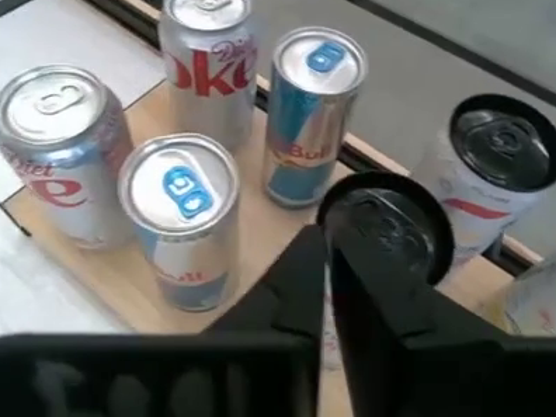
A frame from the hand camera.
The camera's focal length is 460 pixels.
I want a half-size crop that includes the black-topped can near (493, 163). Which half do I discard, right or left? Left
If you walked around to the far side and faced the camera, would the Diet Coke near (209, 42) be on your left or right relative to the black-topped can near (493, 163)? Right
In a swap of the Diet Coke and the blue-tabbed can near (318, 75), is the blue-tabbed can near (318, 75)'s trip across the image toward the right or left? Left
